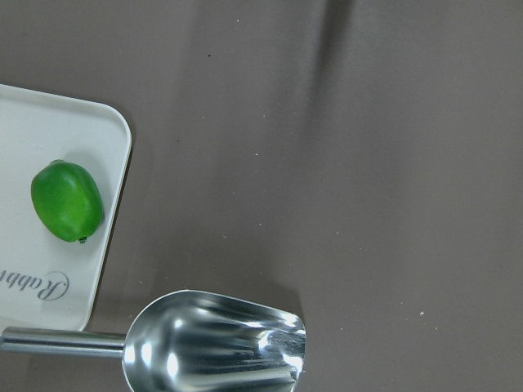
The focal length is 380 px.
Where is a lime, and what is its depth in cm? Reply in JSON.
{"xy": [68, 202], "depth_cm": 30.2}
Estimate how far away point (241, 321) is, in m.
0.318
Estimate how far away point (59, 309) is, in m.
0.339
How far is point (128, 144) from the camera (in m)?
0.344
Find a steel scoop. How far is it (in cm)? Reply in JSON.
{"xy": [216, 344], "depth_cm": 31.8}
